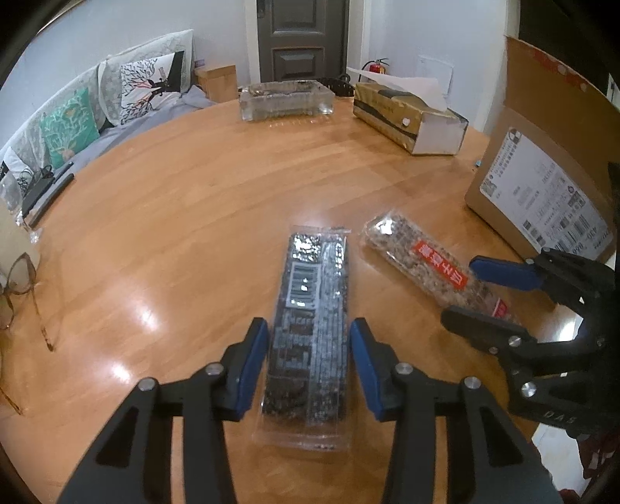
The tissue box at 411,116 would linger in the frame longest under a pan in which direction, right or left?
right

If we cropped this photo down to only its right half, would the red-label pack still be in it?
yes

Could the gripper sweep through the whole right half of the photo and hit the tissue box at 411,116?
yes

